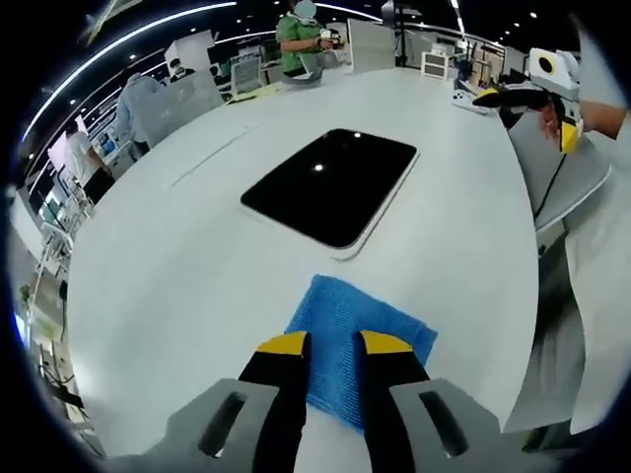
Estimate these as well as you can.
Compute the depth of the spot at [296, 101] in camera coordinates. Answer in millimetres. Answer in JSON. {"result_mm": 538}
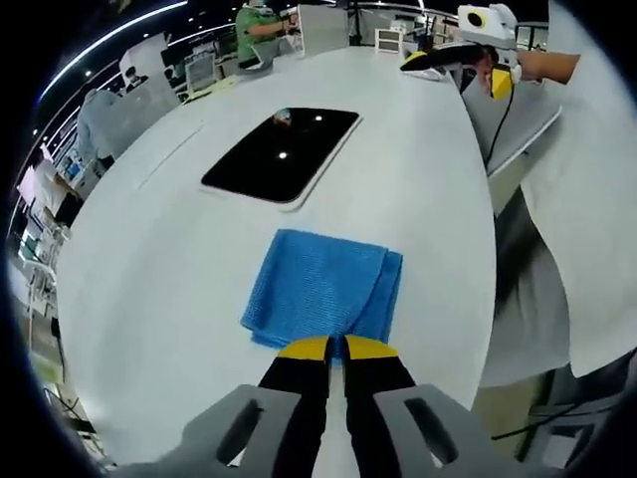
Compute the depth of the spot at [233, 218] in camera coordinates. Answer in millimetres. Answer in JSON. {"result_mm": 211}
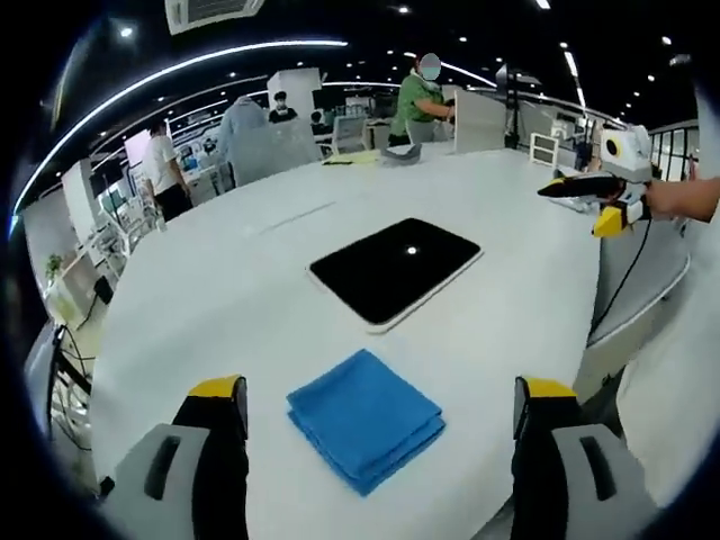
Compute the depth of the white table seen at [214, 293] in camera coordinates. Answer in millimetres. Answer in JSON. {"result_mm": 322}
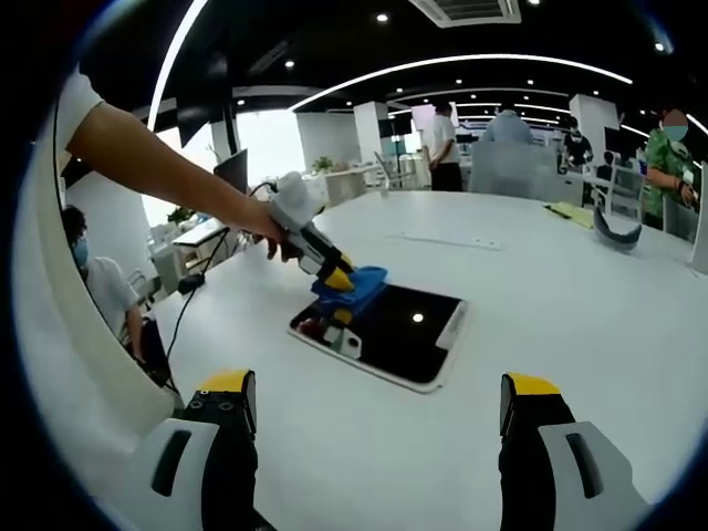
Compute the depth of the cloth seen at [356, 284] in camera coordinates. Answer in millimetres. Answer in JSON. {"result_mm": 382}
